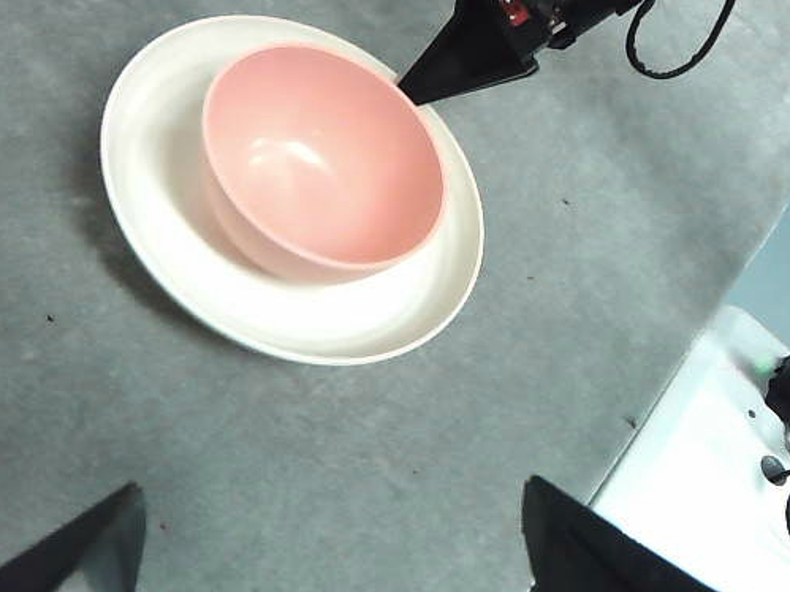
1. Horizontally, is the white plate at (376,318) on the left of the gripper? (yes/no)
No
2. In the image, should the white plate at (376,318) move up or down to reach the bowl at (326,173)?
Up
